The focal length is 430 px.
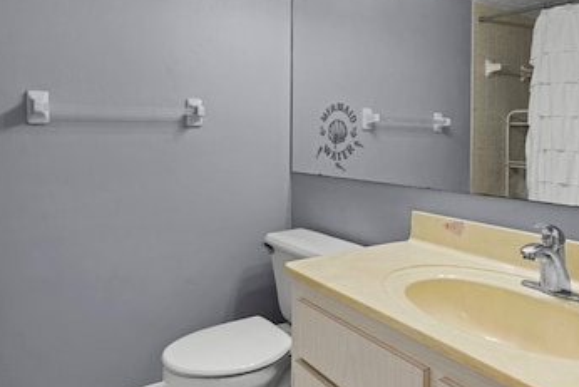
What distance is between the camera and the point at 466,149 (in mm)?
1391

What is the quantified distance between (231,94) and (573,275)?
1.48m

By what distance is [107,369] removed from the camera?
1.88 metres

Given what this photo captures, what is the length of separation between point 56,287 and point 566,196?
1.80 meters

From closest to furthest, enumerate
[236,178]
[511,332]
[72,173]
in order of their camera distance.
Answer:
1. [511,332]
2. [72,173]
3. [236,178]

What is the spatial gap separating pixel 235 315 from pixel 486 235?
1.27 metres

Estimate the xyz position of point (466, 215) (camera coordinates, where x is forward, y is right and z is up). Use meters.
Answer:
(1.43, 0.58, -0.06)

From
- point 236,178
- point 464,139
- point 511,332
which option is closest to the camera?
point 511,332

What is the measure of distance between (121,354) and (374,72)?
160cm

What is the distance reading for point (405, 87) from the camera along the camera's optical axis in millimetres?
1634

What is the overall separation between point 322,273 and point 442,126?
726 mm

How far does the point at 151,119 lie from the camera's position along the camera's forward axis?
1.82 m

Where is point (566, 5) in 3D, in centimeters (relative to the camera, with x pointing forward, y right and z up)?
(111, 74, 51)

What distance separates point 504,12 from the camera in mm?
1226

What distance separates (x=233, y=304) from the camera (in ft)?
6.96

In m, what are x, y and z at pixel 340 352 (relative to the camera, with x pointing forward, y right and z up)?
(1.06, 0.12, -0.36)

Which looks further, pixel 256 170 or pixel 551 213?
pixel 256 170

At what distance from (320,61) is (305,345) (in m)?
1.32

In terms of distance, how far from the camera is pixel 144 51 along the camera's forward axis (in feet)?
5.80

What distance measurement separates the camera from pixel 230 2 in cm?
193

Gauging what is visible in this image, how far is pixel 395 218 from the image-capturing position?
1.70m

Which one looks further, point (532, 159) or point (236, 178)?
point (236, 178)
